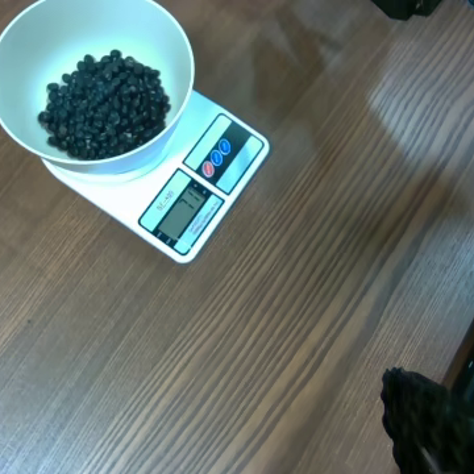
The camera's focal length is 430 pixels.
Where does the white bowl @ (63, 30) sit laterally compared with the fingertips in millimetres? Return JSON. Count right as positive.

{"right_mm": -120}

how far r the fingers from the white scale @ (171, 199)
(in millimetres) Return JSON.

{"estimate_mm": 316}

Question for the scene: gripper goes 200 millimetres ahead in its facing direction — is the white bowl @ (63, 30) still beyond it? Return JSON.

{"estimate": true}

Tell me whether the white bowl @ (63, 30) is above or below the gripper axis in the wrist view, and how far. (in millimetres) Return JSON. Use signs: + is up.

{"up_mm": 72}

